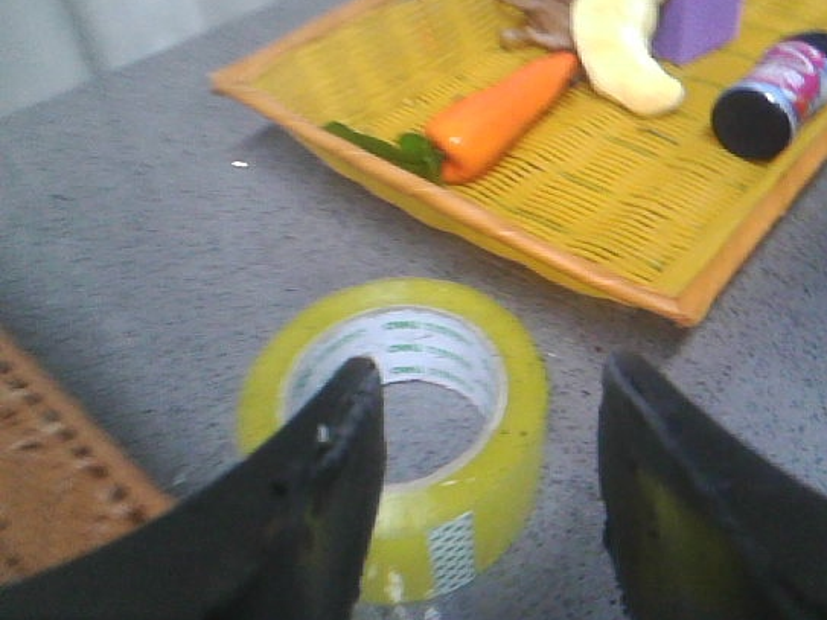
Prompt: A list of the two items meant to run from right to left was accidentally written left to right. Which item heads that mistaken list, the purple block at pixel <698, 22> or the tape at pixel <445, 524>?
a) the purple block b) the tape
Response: b

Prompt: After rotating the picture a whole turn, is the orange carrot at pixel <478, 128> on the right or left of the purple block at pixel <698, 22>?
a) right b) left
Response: b

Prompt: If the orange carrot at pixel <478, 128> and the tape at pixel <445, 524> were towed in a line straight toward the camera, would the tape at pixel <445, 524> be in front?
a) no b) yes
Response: b

